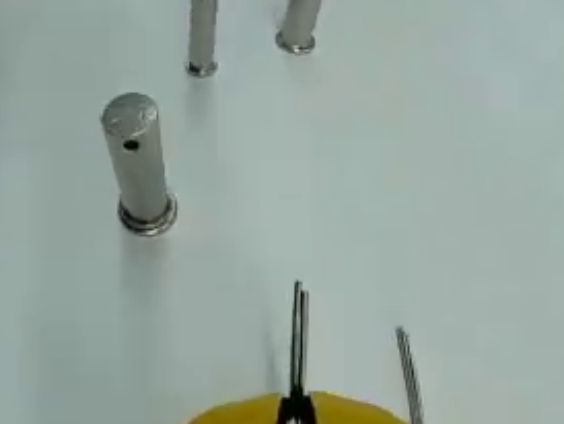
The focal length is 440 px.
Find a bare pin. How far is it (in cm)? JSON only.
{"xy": [136, 163], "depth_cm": 14.7}
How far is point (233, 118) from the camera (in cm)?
22.9
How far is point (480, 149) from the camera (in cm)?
24.9
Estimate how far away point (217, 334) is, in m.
0.170
